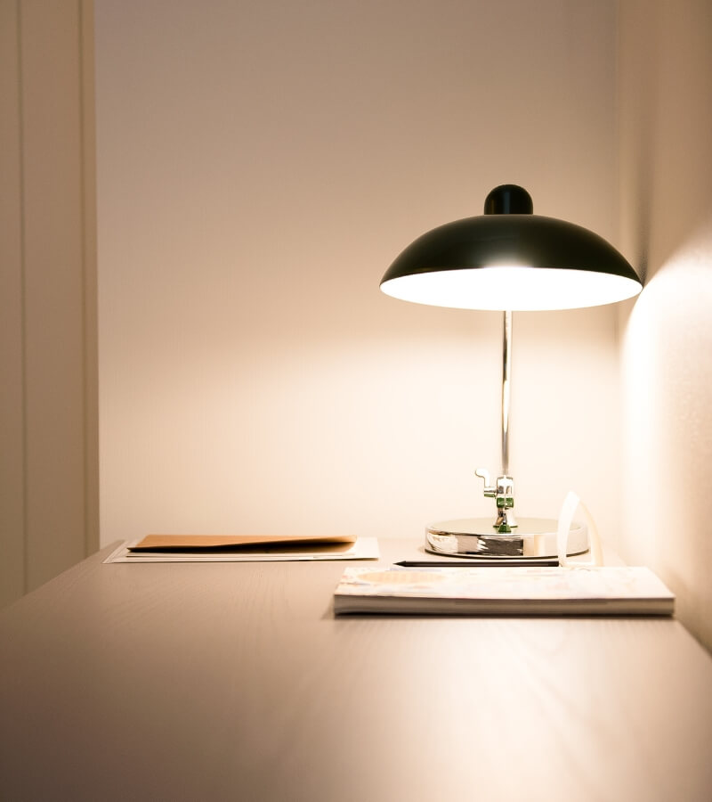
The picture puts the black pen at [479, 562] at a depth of 1.29 m.
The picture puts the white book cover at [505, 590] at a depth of 1.08 m.
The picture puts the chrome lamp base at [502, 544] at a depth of 1.30 m.
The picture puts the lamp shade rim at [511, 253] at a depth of 1.20 m.
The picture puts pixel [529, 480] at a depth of 1.56 m.
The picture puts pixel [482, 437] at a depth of 1.57 m.
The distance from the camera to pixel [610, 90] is 1.55 m.
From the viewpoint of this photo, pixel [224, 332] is 1.59 m away.
